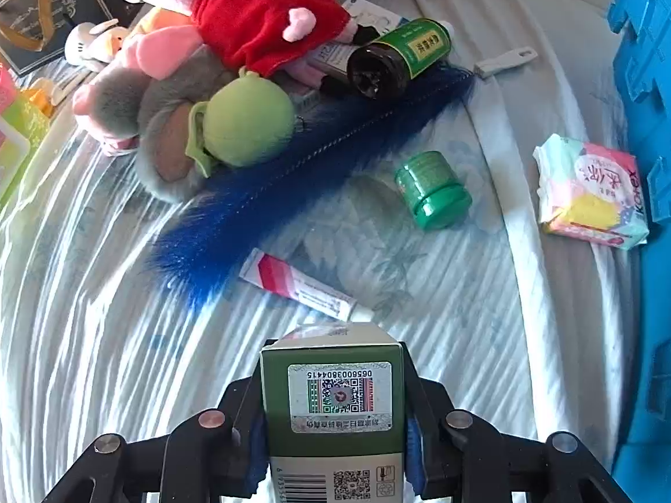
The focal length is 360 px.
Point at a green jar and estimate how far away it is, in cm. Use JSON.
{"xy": [433, 190], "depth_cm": 22.1}
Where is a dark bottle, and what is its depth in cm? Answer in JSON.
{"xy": [396, 57], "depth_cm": 22.8}
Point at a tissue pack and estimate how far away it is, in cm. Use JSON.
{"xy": [593, 193], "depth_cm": 20.1}
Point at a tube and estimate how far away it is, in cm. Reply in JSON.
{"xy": [303, 286], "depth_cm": 23.4}
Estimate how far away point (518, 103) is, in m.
0.280
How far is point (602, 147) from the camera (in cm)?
21.3
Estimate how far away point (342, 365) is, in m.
0.085
